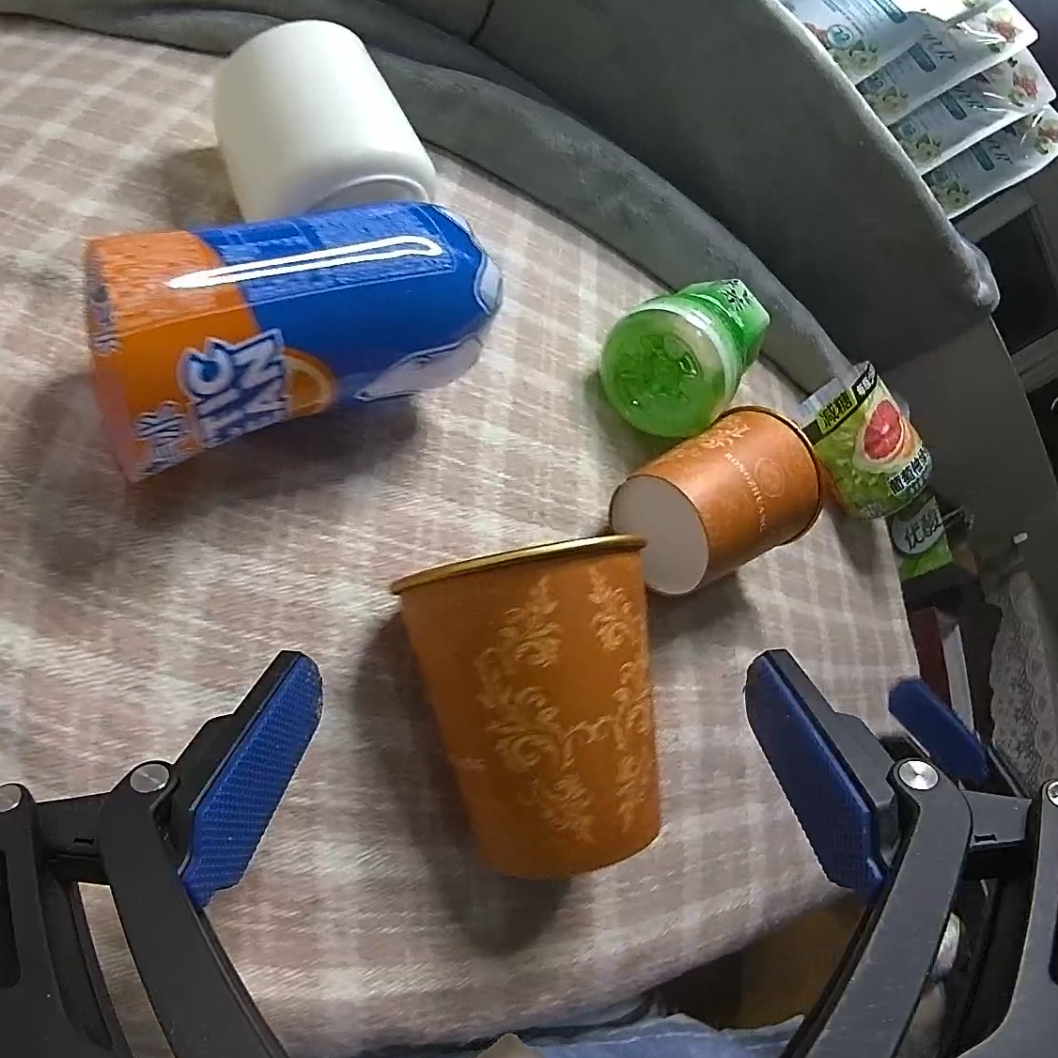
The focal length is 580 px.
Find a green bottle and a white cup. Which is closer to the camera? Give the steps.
Green bottle: at (678, 362), depth ≈ 24.5 cm
White cup: at (321, 122), depth ≈ 14.7 cm
Compare the depths: 14.7 < 24.5
Closer: white cup
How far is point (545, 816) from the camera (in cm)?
12.3
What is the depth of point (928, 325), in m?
0.428
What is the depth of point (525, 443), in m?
0.234
